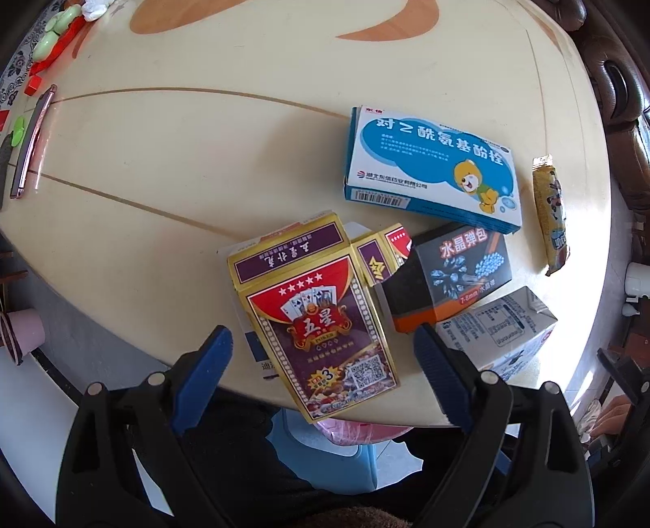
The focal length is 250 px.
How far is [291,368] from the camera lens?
0.394ft

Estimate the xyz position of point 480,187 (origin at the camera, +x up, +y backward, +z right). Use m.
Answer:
(0.043, -0.120, 0.090)

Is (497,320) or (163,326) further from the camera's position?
(163,326)

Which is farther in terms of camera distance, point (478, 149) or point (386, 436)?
point (386, 436)

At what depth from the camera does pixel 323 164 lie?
0.509ft

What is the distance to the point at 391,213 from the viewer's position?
160 mm

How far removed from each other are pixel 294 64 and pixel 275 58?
1.7 centimetres

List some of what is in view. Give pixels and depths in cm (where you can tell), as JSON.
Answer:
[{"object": "cream table", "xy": [183, 171], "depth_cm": 15.0}, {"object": "yellow snack wrapper", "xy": [550, 215]}, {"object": "gold-and-purple poker card box", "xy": [325, 325], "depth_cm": 12.0}, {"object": "blue-and-white medicine box", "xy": [430, 166], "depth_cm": 12.3}, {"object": "white milk carton", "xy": [499, 329], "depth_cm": 11.8}, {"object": "black-and-orange box", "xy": [447, 276], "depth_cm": 13.7}]

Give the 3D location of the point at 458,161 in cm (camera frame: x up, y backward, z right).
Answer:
(5.9, -12.3, 7.8)

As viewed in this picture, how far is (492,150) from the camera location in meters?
0.126

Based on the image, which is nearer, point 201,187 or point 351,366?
point 351,366

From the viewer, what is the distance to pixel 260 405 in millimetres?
352

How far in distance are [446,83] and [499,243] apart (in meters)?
0.140

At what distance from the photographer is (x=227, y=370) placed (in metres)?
0.165

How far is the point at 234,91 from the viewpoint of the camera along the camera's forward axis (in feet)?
0.478

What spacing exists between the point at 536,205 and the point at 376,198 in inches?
6.53

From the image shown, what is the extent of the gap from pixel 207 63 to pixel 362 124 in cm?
14.6

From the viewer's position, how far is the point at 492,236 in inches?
5.41
